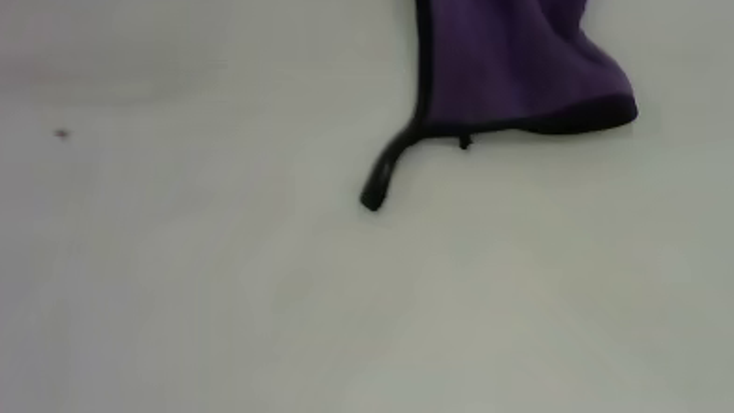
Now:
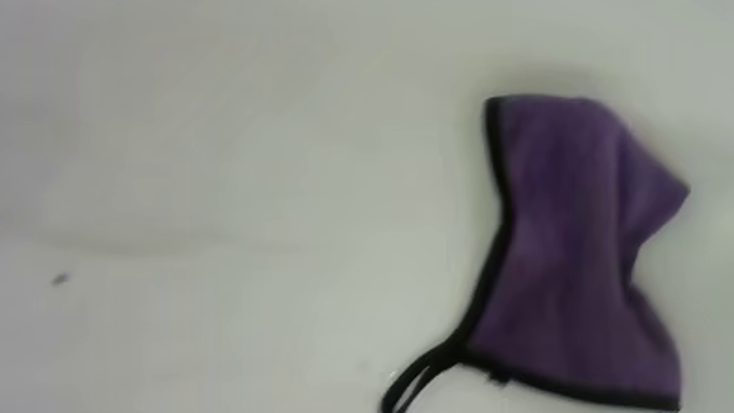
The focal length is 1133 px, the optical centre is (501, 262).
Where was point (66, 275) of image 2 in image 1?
[65, 130]
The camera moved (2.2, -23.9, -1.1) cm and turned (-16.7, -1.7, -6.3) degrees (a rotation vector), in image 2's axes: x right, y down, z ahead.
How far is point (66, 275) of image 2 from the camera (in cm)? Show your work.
Match in image 1: (65, 130)
Lens distortion: small
With the camera's turn undone = (65, 130) rotated by (16.7, 1.7, 6.3) degrees = (104, -274)
Disparity in y = -274 - 275 = -549 px
Pixels from centre = -274 - 262 = -536 px
Depth = (focal length * move down - pixels from centre * move ahead) / disparity = (1133 * (-23.9) - (-536) * (-1.1)) / (-549) = (-27078.7 - 589.6) / (-549) = -27668.3 / (-549) = 50.4 cm
